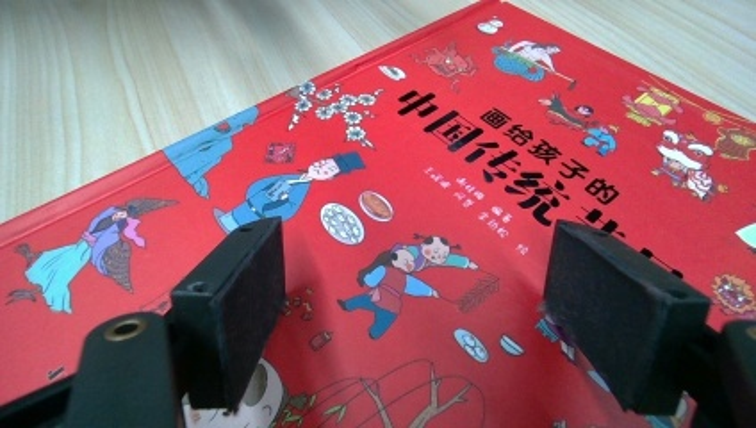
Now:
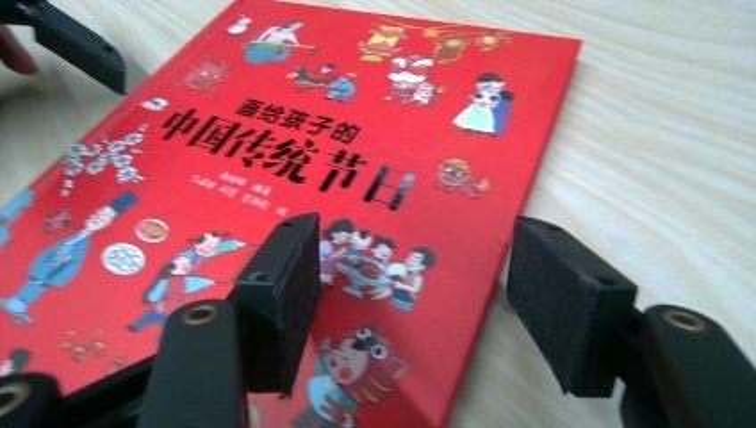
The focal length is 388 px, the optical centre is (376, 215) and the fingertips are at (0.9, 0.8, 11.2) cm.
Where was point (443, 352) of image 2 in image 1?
out of view
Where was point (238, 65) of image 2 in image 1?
[485, 66]
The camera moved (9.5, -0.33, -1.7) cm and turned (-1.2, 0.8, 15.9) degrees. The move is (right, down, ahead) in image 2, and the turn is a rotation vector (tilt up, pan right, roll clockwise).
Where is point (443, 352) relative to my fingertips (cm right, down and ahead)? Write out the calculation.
In image 1: out of view, so can't triangulate
Depth: about 9.2 cm
Right of the camera = (x - centre x) * depth / focal length = (443 - 376) * 9.2 / 388 = 1.6 cm
Down from the camera = (y - centre y) * depth / focal length = (352 - 215) * 9.2 / 388 = 3.2 cm
Offset = (right, down, depth) - fingertips = (1.6, 3.2, 9.2) - (0.9, 0.8, 11.2) = (0.7, 2.4, -2.0) cm
Between the fingers? maybe
